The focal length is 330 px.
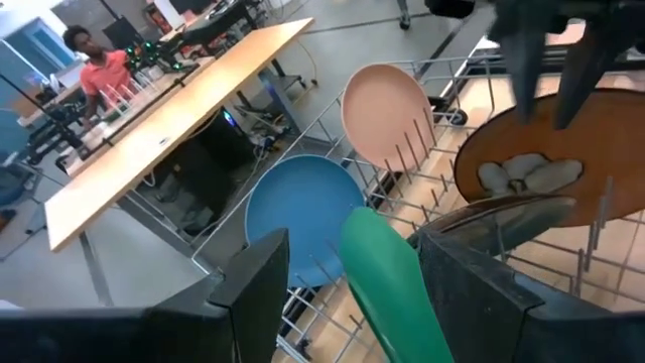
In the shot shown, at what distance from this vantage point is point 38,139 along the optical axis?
2.228 meters

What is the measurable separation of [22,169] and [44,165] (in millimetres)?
2040

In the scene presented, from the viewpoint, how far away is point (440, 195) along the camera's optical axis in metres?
0.555

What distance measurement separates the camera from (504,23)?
8.85 inches

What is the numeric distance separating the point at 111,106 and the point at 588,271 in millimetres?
2739

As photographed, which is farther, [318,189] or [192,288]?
[318,189]

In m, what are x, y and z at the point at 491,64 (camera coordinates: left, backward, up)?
(-0.379, -0.741, 0.276)

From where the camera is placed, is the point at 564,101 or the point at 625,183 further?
the point at 625,183

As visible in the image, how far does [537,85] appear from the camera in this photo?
206 mm

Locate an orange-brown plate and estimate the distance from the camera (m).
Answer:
(544, 162), 0.340 m

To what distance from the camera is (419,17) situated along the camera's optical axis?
10.231 feet

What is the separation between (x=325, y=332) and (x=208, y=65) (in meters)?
2.244

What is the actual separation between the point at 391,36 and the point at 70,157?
2.800 m

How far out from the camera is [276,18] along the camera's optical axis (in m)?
4.558

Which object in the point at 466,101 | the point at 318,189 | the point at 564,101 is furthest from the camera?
the point at 466,101

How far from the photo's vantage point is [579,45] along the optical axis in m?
0.213

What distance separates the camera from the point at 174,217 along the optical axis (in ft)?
7.298

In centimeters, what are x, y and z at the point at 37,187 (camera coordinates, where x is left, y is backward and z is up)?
(329.2, -369.2, -2.5)

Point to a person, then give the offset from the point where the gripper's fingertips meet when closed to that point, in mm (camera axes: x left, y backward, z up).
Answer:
(96, 63), offset (1718, -2295, 926)
